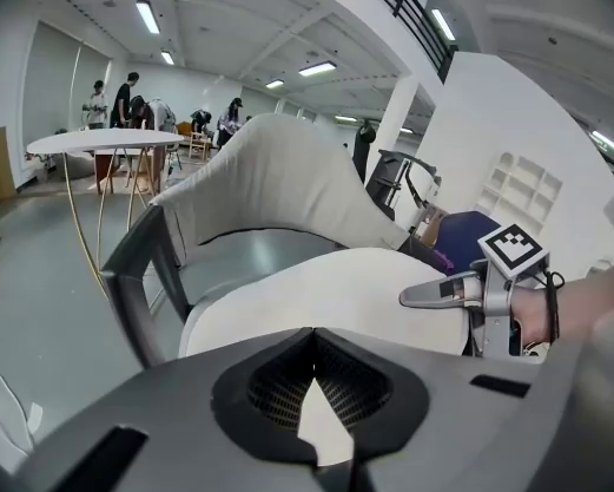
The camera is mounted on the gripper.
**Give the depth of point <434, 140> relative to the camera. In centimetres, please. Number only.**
234.0

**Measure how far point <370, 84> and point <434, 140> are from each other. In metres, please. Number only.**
1.915

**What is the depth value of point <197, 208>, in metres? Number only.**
0.232

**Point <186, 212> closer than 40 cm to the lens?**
yes

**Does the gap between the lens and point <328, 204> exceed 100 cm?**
no

